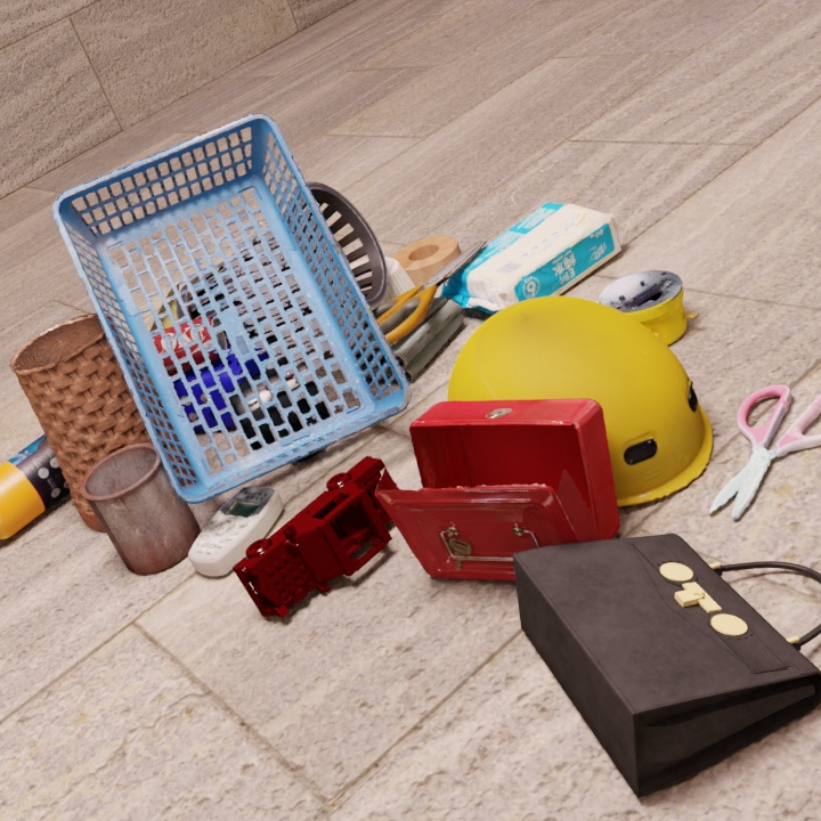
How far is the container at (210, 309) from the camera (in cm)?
110.0
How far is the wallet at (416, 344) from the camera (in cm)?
123.4
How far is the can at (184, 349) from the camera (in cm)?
122.5
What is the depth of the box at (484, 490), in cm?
85.6
